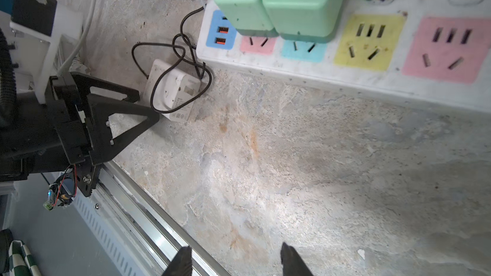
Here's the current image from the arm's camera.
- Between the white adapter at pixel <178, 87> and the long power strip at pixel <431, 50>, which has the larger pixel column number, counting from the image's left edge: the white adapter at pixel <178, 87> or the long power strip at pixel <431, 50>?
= the long power strip
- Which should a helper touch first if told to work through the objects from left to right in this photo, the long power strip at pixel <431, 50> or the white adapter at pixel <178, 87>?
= the white adapter
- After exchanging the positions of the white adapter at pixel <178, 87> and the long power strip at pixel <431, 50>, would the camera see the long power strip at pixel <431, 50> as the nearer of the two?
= no
